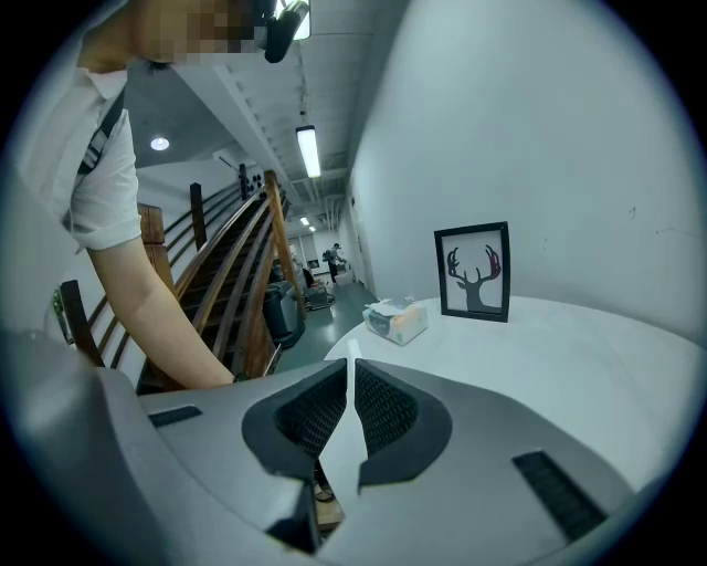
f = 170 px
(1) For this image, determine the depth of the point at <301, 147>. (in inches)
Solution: 63.4 in, roughly.
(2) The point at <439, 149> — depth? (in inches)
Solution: About 23.9 in.
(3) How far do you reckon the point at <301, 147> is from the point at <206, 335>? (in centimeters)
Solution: That's roughly 219.3 cm.
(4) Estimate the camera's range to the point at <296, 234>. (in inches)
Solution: Roughly 155.3 in.
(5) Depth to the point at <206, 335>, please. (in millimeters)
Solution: The camera is 1117 mm from the point at <206, 335>.
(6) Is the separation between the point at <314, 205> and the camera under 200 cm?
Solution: no
